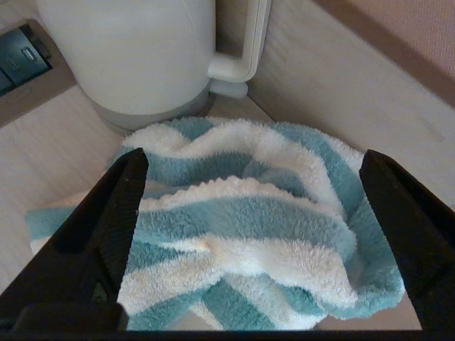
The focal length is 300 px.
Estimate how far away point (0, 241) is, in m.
0.290
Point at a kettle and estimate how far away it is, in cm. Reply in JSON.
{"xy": [136, 44], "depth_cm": 22.9}
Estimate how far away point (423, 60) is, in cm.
19.1
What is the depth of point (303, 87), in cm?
26.9
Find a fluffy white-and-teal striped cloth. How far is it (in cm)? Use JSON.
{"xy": [260, 252], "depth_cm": 18.8}
